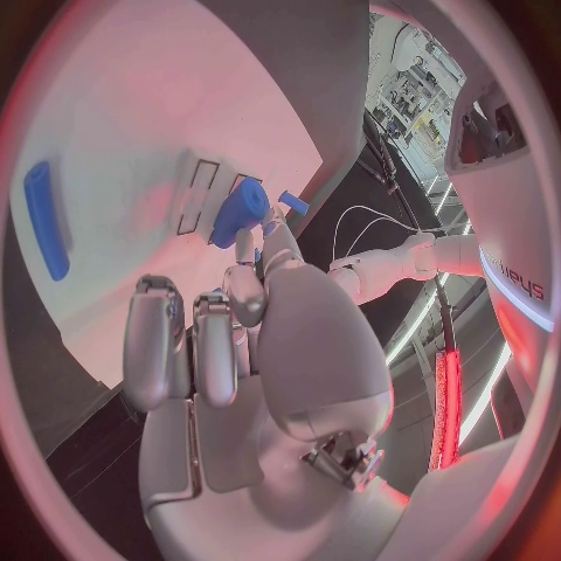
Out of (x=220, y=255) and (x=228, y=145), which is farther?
(x=220, y=255)

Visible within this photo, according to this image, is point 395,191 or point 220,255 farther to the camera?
point 395,191

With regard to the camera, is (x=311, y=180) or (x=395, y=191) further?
(x=395, y=191)

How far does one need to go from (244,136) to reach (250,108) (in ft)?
0.066

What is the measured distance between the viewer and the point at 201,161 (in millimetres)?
97

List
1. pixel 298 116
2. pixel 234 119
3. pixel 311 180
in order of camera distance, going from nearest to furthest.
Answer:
pixel 234 119 → pixel 298 116 → pixel 311 180

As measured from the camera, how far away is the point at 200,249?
0.164m

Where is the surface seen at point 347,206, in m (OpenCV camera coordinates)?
(0.305, -0.249, 0.601)

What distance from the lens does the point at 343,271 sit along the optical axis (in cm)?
37.7

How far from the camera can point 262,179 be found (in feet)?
0.571

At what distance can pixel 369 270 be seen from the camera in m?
0.375

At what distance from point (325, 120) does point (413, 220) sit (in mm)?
556

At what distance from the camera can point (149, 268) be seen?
11.9 cm

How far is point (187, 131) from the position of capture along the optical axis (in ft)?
0.236

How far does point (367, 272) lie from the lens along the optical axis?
375 millimetres

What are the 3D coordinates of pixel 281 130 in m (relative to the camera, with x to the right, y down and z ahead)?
(0.006, -0.122, 0.134)

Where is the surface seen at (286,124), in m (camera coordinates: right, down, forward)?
(0.012, -0.128, 0.133)

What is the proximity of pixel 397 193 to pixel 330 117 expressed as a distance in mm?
538

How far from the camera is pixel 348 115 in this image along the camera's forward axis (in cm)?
21.0

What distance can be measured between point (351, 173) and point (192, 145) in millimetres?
682

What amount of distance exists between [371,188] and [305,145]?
0.540 metres

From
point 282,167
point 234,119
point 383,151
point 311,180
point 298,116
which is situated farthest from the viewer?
point 383,151

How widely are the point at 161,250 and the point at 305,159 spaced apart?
0.736 feet
